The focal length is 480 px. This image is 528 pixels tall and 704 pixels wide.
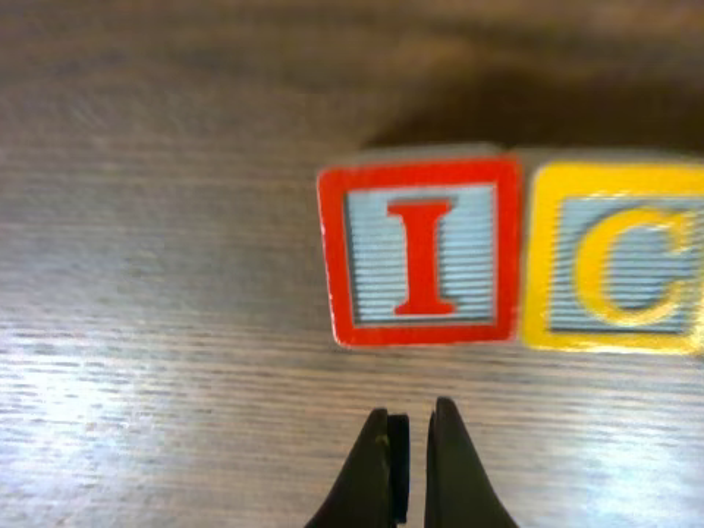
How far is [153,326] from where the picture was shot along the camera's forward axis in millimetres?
118

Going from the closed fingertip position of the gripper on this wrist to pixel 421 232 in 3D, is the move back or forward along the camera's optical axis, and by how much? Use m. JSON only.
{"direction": "back", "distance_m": 0.023}

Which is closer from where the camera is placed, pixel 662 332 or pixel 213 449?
pixel 662 332

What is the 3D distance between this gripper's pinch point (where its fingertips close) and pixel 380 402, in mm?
20

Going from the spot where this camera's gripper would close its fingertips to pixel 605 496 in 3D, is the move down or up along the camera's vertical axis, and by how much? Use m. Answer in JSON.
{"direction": "down", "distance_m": 0.024}

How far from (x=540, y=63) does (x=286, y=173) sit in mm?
55

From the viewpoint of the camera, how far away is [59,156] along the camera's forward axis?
11.0 centimetres

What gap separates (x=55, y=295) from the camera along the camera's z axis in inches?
4.74

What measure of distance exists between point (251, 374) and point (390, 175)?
6.9 centimetres

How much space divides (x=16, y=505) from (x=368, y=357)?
113 mm

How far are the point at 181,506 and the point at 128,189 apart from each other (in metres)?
0.086

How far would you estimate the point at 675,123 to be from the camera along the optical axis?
0.282 feet

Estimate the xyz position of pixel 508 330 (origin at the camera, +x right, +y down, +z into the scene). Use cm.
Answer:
(2.5, 1.1, 7.4)

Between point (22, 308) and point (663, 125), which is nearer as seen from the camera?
point (663, 125)

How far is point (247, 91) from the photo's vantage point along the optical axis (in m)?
0.099

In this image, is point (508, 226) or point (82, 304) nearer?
point (508, 226)

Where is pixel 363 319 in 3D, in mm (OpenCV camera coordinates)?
(2, 9, 78)

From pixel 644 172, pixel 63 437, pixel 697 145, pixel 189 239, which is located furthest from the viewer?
pixel 63 437

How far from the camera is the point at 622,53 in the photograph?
84 mm

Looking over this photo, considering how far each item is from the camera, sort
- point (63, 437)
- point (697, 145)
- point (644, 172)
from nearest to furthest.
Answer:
1. point (644, 172)
2. point (697, 145)
3. point (63, 437)

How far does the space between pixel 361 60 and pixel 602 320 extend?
0.065m

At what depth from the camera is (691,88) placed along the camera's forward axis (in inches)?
3.30

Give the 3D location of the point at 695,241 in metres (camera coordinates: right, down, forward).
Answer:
(0.051, -0.003, 0.065)

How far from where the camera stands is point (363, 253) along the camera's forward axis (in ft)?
0.245

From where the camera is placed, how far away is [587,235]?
6.8 centimetres

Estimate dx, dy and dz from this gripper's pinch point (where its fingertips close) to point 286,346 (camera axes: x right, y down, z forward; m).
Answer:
(-0.024, -0.014, 0.020)

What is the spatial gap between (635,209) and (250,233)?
0.250 feet
